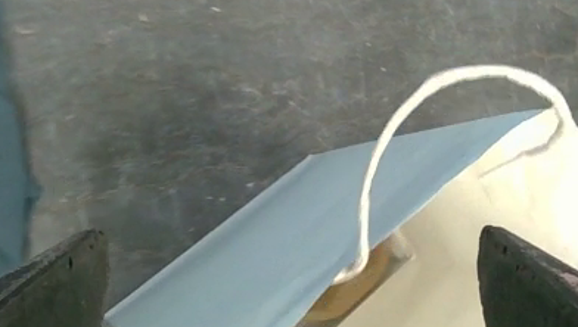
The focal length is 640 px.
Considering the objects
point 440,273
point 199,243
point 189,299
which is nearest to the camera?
point 189,299

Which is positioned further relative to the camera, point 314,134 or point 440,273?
point 314,134

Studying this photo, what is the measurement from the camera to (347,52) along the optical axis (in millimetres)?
563

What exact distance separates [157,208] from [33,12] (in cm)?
16.9

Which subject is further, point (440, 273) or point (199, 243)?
point (199, 243)

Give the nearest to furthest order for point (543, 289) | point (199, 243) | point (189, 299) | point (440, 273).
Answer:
1. point (543, 289)
2. point (189, 299)
3. point (440, 273)
4. point (199, 243)

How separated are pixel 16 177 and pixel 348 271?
0.264 meters

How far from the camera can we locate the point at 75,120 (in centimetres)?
46.9

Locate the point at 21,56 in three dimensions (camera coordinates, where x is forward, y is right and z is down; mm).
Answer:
(458, -191, -76)

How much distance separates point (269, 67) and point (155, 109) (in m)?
0.103

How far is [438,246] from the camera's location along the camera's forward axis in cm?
46.6

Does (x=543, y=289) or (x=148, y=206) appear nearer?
(x=543, y=289)

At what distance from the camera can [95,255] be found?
0.454ft

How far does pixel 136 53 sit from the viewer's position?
0.490m

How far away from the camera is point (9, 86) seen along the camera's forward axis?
45.3 centimetres

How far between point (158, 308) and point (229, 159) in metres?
0.145

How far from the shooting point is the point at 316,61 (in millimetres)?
551

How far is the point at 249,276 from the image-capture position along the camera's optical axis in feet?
1.107

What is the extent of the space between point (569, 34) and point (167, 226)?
1.547 feet

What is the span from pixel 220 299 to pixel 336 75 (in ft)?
0.911

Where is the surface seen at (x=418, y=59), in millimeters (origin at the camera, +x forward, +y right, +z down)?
(593, 120, -97)

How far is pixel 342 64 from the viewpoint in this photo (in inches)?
22.08

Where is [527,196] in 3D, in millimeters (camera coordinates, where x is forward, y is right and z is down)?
(348, 131, 18)
